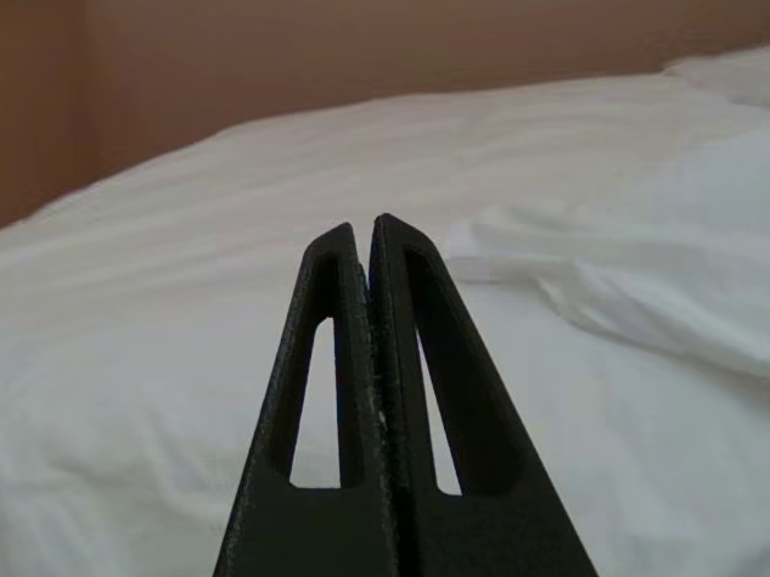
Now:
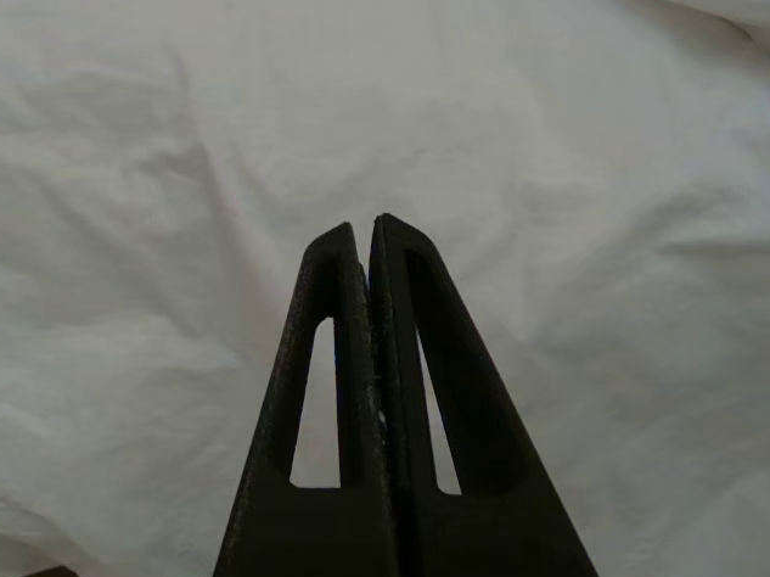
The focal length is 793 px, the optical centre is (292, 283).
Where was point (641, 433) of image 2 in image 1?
out of view
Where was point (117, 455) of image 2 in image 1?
out of view
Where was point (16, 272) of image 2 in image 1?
out of view
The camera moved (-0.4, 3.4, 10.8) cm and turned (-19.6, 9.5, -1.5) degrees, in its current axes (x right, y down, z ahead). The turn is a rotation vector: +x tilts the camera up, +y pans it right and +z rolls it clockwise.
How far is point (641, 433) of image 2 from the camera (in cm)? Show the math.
In image 1: out of view, so can't triangulate
Estimated depth ≈ 43.6 cm
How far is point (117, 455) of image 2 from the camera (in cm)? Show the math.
In image 1: out of view, so can't triangulate
Estimated depth ≈ 45.1 cm
